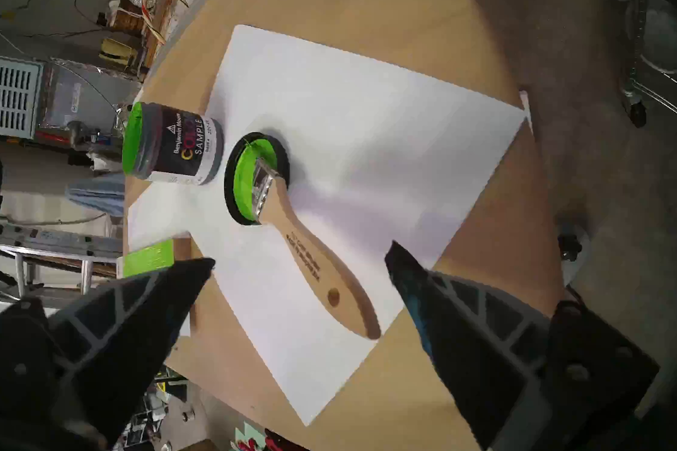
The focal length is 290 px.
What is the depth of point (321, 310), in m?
0.17
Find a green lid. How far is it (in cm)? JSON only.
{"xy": [133, 129], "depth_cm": 28.0}
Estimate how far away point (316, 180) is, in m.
0.19
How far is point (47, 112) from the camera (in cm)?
128.8
